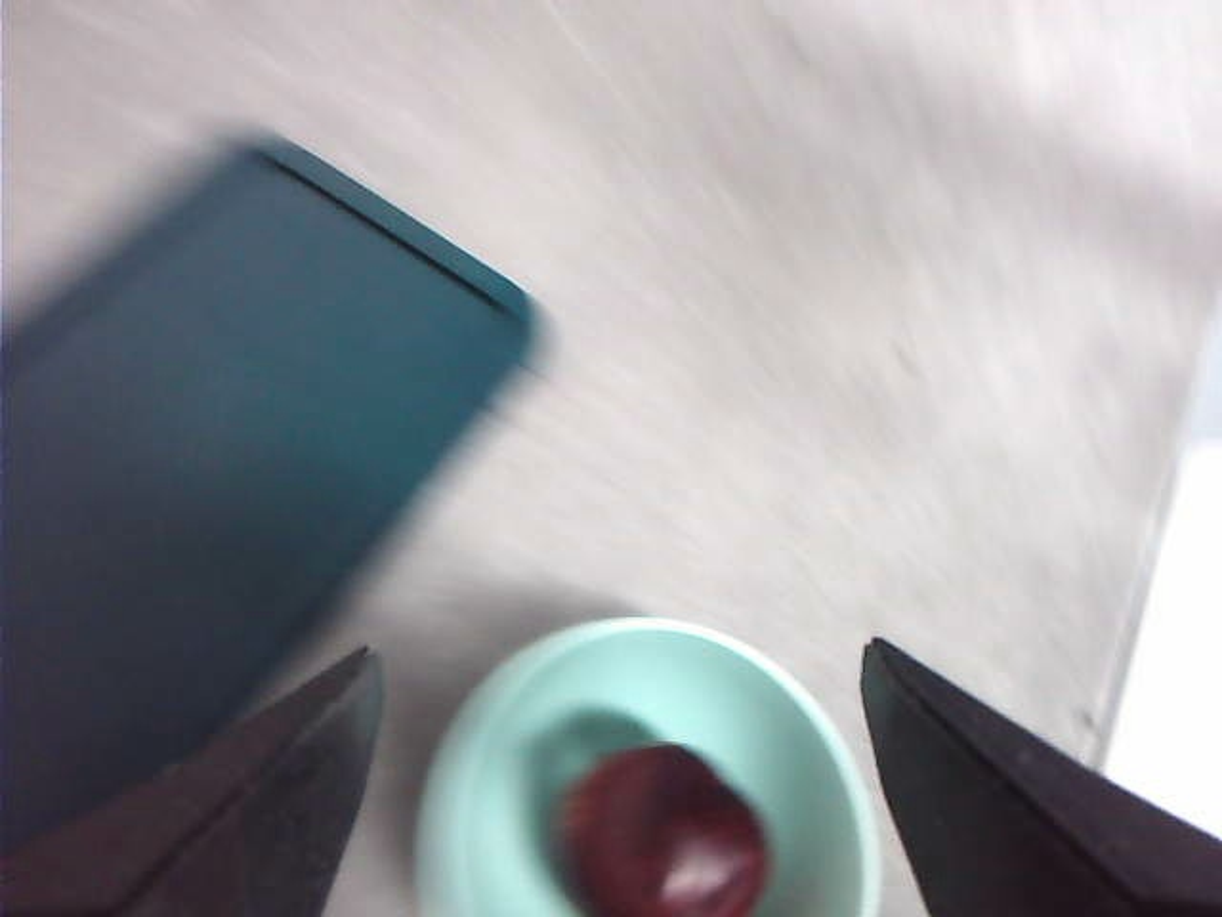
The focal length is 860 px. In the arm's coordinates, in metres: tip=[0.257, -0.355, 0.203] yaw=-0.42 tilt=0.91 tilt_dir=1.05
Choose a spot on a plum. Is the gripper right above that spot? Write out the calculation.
Plum: at (667, 833)
Spot straight below the gripper: (566, 829)
Gap right in the image ≈ 0.026 m
Gap up in the image ≈ -0.004 m
Image right, in the arm's axes = (cos(yaw), sin(yaw)) = (cos(-0.42), sin(-0.42)) = (0.913, -0.408)
Image up, in the arm's axes = (-sin(yaw), cos(yaw)) = (0.408, 0.913)
Move = gap right * image right + gap up * image up = 0.026 * (0.913, -0.408) + (-0.004) * (0.408, 0.913) = (0.022, -0.014) m
New position = tip + move = (0.257, -0.355) + (0.022, -0.014) = (0.279, -0.369) m
Distance to move = sqrt(0.022^2 + (-0.014)^2) = 0.026 m
Lined up (within 0.02 m)? 0.026 >= 0.02, so no
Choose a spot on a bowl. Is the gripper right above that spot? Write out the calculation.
Bowl: at (499, 767)
Spot straight below the gripper: (566, 829)
Gap right in the image ≈ -0.021 m
Gap up in the image ≈ 0.022 m
Image right, in the arm's axes = (cos(yaw), sin(yaw)) = (cos(-0.42), sin(-0.42)) = (0.913, -0.408)
Image up, in the arm's axes = (-sin(yaw), cos(yaw)) = (0.408, 0.913)
Move = gap right * image right + gap up * image up = -0.021 * (0.913, -0.408) + 0.022 * (0.408, 0.913) = (-0.010, 0.029) m
New position = tip + move = (0.257, -0.355) + (-0.010, 0.029) = (0.247, -0.326) m
Distance to move = sqrt((-0.010)^2 + 0.029^2) = 0.031 m
Lined up (within 0.02 m)? 0.031 >= 0.02, so no
